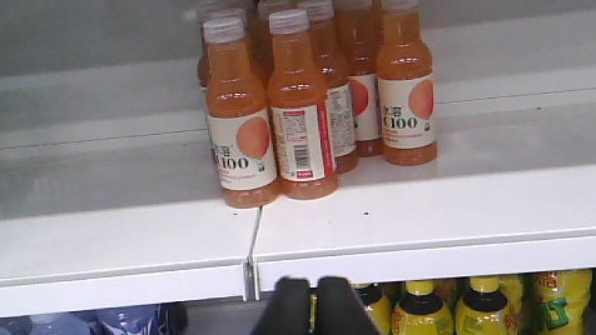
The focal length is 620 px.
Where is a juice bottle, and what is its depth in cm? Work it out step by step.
Pixel: (405, 56)
Edges: (379, 79), (432, 75)
Span in the image = √((432 − 379)² + (79 − 75)²) = 53 px
True span ≈ 6.0 cm
Depth = focal length × true span ÷ span in the image = 620 × 6.0 ÷ 53 = 70.2 cm
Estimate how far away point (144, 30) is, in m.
0.839
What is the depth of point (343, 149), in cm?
71.2
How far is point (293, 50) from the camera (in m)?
0.624
